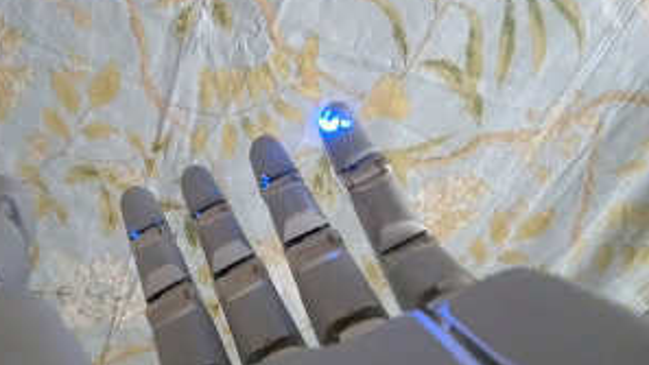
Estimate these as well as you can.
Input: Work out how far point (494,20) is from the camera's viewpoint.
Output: roughly 16.9 inches
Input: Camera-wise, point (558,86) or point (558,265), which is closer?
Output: point (558,86)
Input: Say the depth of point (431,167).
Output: roughly 19.1 inches
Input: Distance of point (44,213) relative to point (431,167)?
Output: roughly 14.9 inches
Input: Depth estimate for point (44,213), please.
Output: roughly 17.4 inches
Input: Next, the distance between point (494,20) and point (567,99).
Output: roughly 3.9 inches
